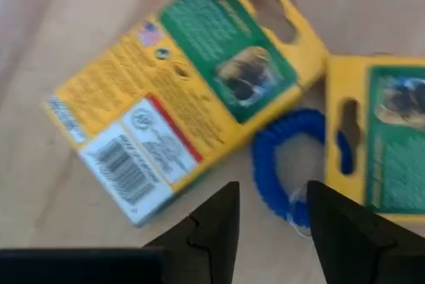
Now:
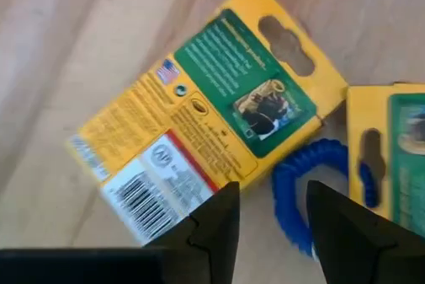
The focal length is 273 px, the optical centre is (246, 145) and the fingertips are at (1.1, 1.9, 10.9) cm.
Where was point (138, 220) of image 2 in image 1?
[116, 182]
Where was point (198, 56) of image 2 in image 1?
[181, 19]
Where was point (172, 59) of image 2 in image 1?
[154, 21]
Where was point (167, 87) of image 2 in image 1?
[149, 49]
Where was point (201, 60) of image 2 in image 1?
[184, 23]
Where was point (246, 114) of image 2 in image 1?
[228, 80]
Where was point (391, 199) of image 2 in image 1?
[365, 167]
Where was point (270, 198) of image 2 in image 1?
[249, 163]
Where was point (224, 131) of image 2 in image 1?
[205, 97]
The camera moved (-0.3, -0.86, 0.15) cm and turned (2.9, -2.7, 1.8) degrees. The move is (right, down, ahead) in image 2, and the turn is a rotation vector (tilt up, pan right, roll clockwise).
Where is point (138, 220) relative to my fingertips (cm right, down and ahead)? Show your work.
Match in image 1: (116, 182)
Lens distortion: small
Without the rotation = (116, 182) rotated by (-2.9, 2.7, -1.8) degrees = (132, 199)
Parallax in y = 199 - 220 = -21 px
Pixels from centre = 199 - 145 = 54 px
Depth = (focal length * move down - pixels from centre * move ahead) / parallax = (273 * (-0.86) - 54 * 0.15) / (-21) = (-234.78 - 8.1) / (-21) = -242.88 / (-21) = 11.6 cm
Right of the camera = (x - centre x) * depth / focal length = (138 - 246) * 11.6 / 273 = -4.6 cm
Down from the camera = (y - centre y) * depth / focal length = (220 - 145) * 11.6 / 273 = 3.2 cm
Offset = (right, down, depth) - fingertips = (-4.6, 3.2, 11.6) - (1.1, 1.9, 10.9) = (-5.7, 1.3, 0.7) cm
Is that point where the fingertips would close? no
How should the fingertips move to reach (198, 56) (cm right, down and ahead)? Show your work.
Match in image 1: (181, 19)
Lens distortion: small
Without the rotation = (181, 19) rotated by (-2.9, 2.7, -1.8) degrees = (192, 38)
Parallax in y = 38 - 56 = -18 px
Pixels from centre = 38 - 145 = -107 px
Depth = (focal length * move down - pixels from centre * move ahead) / parallax = (273 * (-0.86) - (-107) * 0.15) / (-18) = (-234.78 - (-16.05)) / (-18) = -218.73 / (-18) = 12.2 cm
Right of the camera = (x - centre x) * depth / focal length = (198 - 246) * 12.2 / 273 = -2.1 cm
Down from the camera = (y - centre y) * depth / focal length = (56 - 145) * 12.2 / 273 = -4.0 cm
Offset = (right, down, depth) - fingertips = (-2.1, -4.0, 12.2) - (1.1, 1.9, 10.9) = (-3.2, -5.9, 1.3) cm
Is that point where the fingertips would close? no
